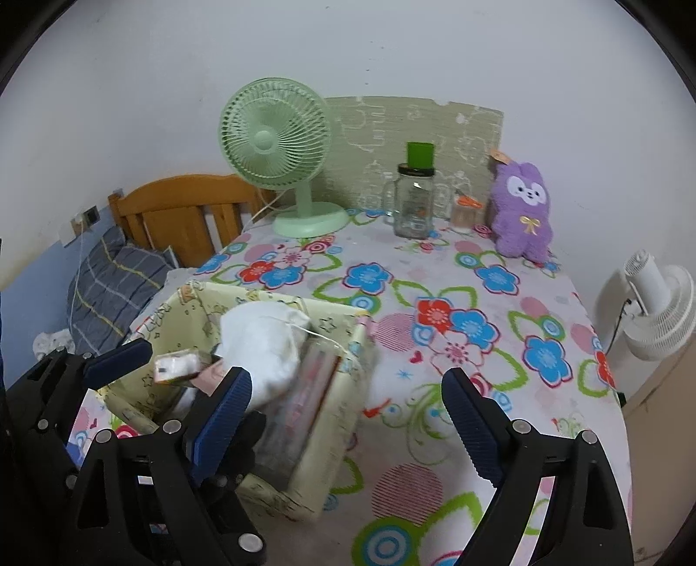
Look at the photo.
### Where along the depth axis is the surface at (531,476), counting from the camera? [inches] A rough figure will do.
2

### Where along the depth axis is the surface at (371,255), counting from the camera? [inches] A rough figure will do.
18

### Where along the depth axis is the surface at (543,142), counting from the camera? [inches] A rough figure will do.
16

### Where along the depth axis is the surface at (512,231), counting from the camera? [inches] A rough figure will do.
17

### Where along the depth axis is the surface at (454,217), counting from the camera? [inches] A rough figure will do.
21

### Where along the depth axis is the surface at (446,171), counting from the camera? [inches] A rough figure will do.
21

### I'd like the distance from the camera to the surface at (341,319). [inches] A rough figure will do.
8

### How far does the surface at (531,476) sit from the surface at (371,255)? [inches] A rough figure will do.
17

